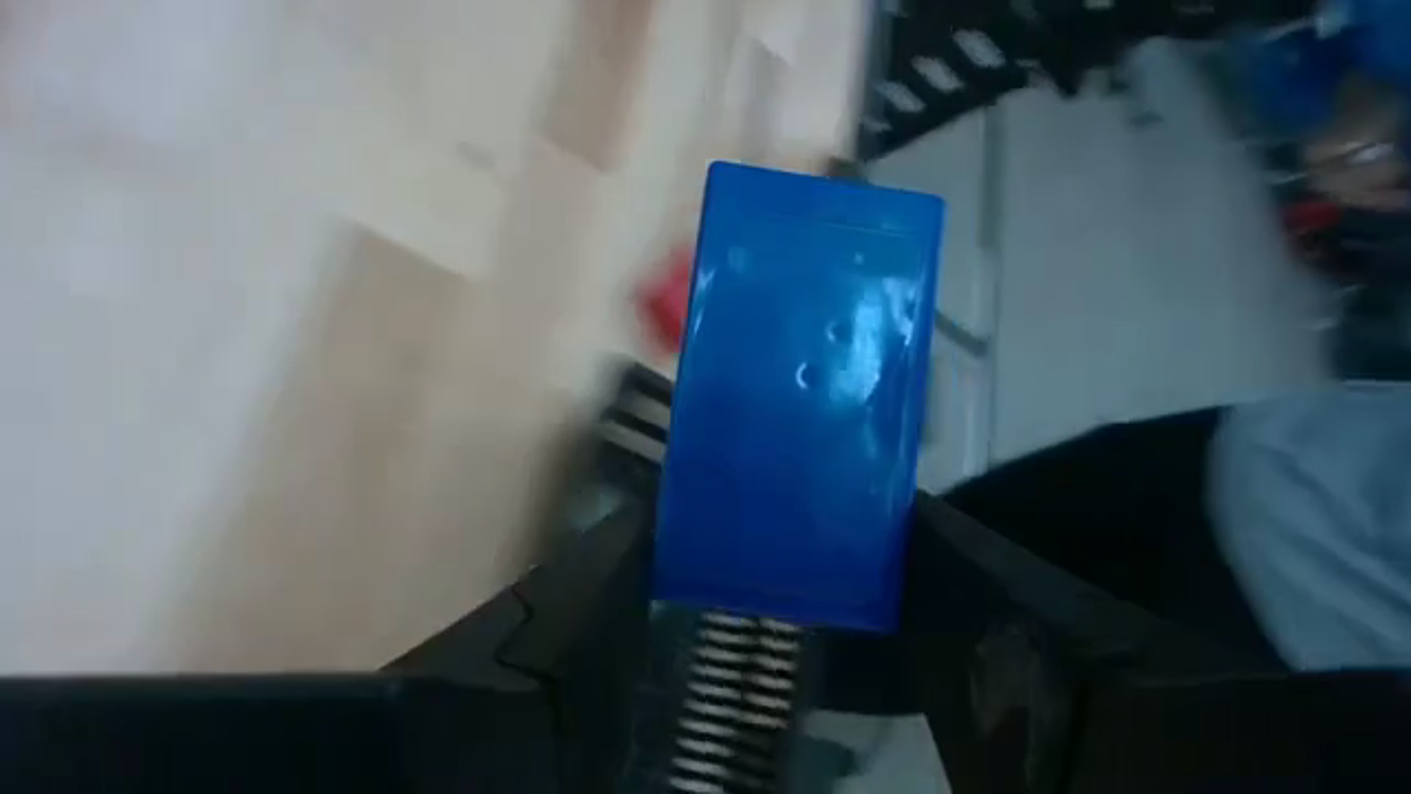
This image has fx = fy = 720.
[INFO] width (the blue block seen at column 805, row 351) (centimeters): 3.5
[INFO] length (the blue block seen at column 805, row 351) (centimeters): 6.4
